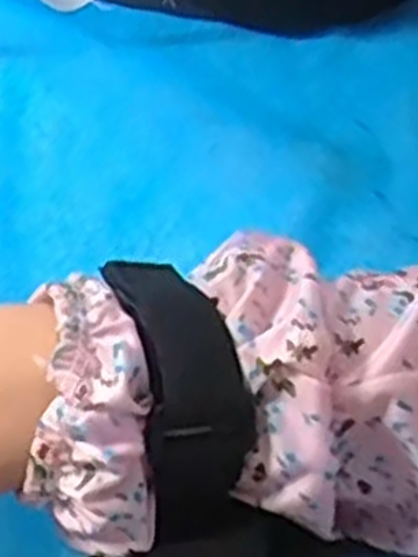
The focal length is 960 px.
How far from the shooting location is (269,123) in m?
0.407

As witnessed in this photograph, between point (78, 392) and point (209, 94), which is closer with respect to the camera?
point (78, 392)

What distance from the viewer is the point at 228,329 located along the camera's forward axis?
259 millimetres

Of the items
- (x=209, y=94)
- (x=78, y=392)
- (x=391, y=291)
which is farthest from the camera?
(x=209, y=94)

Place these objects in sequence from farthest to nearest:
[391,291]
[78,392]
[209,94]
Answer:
[209,94] > [391,291] > [78,392]

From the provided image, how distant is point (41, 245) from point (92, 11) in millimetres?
141

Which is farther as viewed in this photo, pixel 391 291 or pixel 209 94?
pixel 209 94

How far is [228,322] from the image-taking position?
0.260 meters

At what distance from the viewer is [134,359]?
0.788ft

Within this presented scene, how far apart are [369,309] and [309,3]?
0.711 feet

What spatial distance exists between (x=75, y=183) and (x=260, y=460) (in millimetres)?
179

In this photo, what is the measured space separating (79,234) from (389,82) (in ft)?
0.497

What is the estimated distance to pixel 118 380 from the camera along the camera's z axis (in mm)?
235

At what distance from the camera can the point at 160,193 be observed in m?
0.392

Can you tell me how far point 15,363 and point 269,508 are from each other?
78mm

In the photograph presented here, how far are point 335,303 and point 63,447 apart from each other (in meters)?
0.087

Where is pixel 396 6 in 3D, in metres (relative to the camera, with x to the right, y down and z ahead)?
(0.086, -0.125, 0.441)

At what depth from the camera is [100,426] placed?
0.234 meters

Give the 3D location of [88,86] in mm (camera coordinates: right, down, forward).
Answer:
(-54, -86, 424)

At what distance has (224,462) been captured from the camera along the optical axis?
252 mm

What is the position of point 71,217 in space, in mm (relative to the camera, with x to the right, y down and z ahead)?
(-56, -24, 388)

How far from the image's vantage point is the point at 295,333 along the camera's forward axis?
24.9 centimetres
